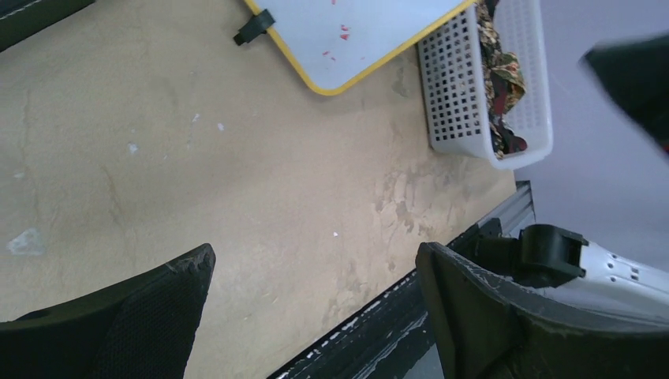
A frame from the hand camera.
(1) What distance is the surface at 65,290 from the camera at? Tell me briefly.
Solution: Maybe 216 mm.
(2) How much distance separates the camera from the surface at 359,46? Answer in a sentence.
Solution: The depth is 307 mm.
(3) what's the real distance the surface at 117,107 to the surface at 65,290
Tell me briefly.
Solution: Somewhere around 128 mm.
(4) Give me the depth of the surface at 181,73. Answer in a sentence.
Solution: I'd estimate 271 mm.
